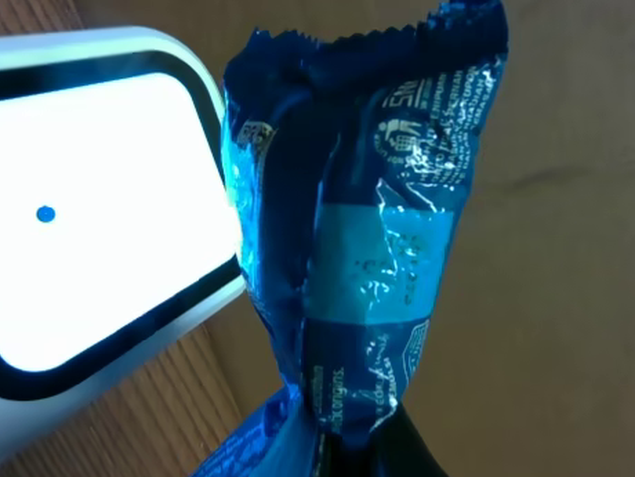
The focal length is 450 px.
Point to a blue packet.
(367, 235)
